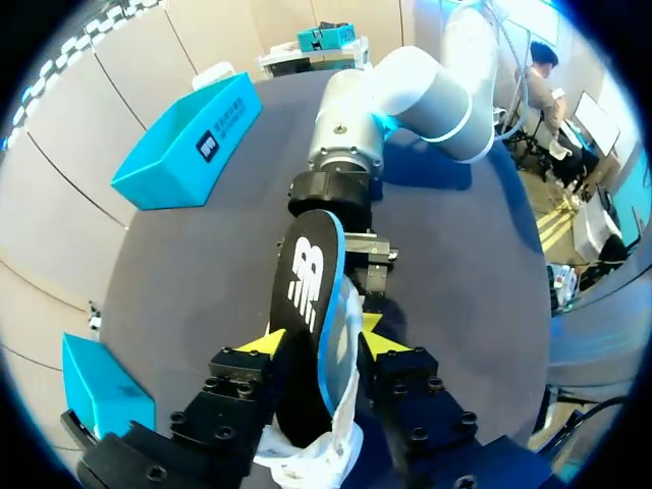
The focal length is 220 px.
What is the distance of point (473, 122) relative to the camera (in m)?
0.176

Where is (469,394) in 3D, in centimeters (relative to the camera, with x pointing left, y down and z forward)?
(-18.2, 18.3, 17.8)

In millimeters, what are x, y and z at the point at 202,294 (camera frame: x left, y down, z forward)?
(196, 73, 300)

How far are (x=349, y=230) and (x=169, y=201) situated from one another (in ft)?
1.357

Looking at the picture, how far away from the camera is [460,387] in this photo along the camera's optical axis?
186 millimetres

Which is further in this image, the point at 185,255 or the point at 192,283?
the point at 185,255

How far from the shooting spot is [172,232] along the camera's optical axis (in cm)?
37.4

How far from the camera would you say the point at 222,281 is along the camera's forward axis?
30.4 centimetres

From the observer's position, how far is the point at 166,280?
32.6 centimetres

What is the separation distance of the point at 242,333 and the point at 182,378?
150mm

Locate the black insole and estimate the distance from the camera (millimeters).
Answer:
[306,280], 129 millimeters

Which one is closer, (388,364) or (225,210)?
(388,364)

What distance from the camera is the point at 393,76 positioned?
0.553ft

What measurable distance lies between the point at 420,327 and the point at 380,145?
0.748 feet

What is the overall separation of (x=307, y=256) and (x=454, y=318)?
0.214 meters

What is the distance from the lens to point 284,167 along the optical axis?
382 millimetres

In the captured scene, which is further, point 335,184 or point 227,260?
point 227,260

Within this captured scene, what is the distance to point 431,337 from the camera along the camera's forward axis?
223 millimetres
